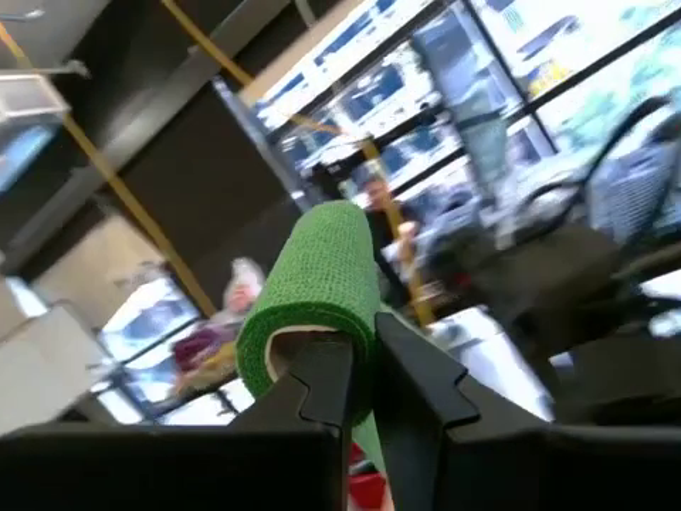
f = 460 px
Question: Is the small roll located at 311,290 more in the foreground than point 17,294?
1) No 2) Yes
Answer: 2) Yes

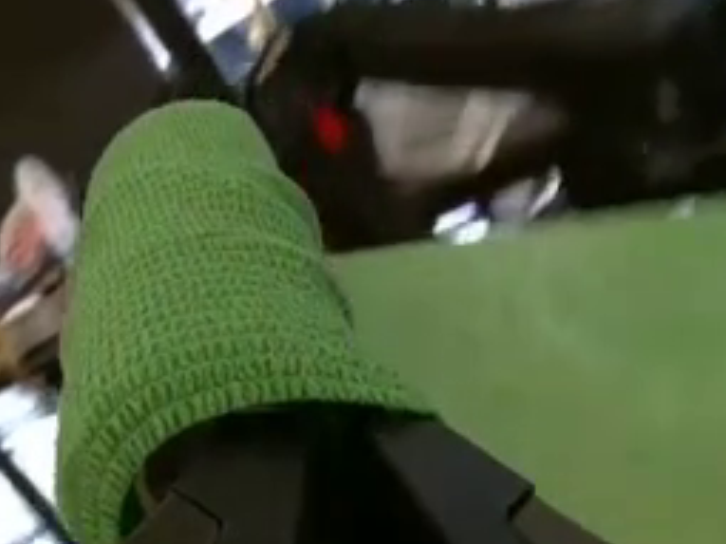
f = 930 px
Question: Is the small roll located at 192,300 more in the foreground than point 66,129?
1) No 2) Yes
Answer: 2) Yes

